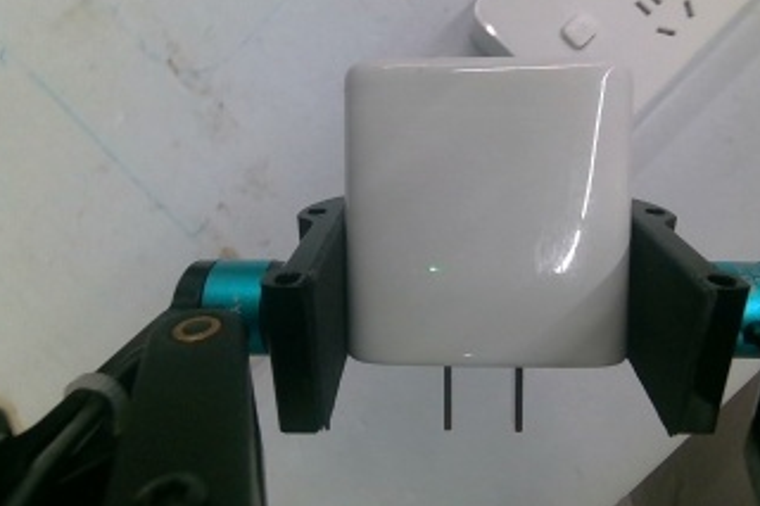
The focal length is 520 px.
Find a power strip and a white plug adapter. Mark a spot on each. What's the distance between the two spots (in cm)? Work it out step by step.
Power strip: pixel (628, 5), depth ≈ 22.4 cm
White plug adapter: pixel (488, 200), depth ≈ 9.2 cm
Offset in the image plane ≈ 11.9 cm
Depth offset = 22.4 − 9.2 = 13.2 cm
Straight-line distance = √(offset in the image plane² + depth offset²) = √(11.9² + 13.2²) = 17.8 cm
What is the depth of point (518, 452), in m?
0.26
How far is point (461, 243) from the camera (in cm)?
9.2
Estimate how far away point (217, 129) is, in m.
0.27
